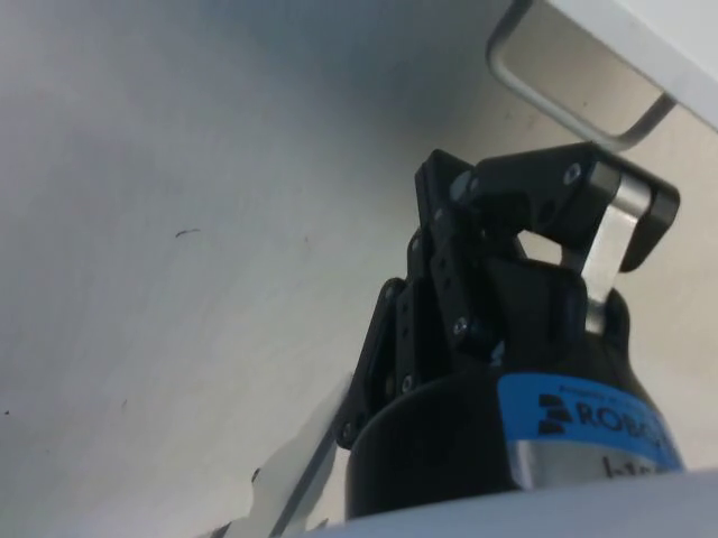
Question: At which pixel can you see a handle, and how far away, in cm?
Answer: (x=548, y=105), 45 cm

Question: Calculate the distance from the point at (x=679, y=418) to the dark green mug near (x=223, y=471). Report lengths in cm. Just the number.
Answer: no dark green mug visible

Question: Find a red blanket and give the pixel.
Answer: no red blanket in this image

